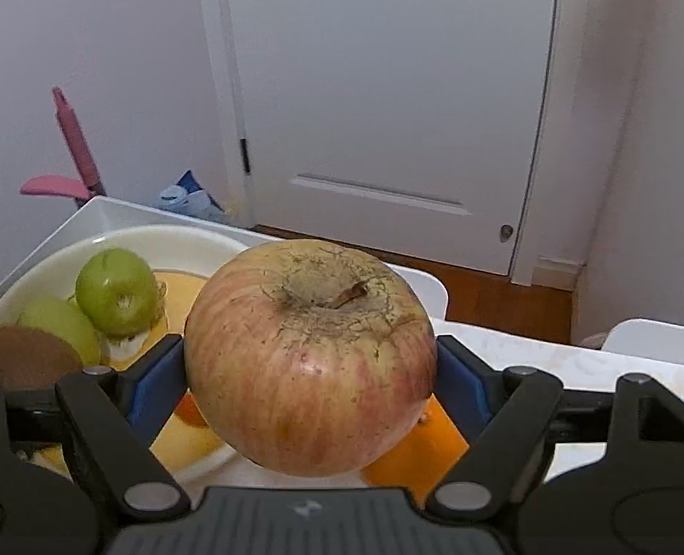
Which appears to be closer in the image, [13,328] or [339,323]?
[339,323]

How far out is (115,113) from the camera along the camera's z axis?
3.235 ft

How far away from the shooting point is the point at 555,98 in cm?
103.7

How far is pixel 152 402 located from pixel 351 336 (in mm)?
46

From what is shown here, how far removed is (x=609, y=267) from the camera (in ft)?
3.319

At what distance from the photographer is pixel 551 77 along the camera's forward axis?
39.78 inches

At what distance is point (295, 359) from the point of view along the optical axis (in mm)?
112

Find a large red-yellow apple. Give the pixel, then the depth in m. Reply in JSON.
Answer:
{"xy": [310, 357], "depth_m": 0.112}

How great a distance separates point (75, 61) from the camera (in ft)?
2.742

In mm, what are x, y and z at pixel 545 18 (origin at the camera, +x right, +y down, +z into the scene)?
(425, -513, 930)

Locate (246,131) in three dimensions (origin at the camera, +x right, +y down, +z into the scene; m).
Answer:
(-0.257, -0.395, 1.386)

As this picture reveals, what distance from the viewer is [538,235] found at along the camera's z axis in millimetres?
1298

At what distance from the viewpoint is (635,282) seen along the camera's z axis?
811mm

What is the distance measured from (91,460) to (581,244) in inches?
54.58

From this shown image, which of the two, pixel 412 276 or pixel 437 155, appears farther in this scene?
pixel 437 155

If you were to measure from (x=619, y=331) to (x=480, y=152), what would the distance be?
978 millimetres

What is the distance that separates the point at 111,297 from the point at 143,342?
39 millimetres

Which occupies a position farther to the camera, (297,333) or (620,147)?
(620,147)
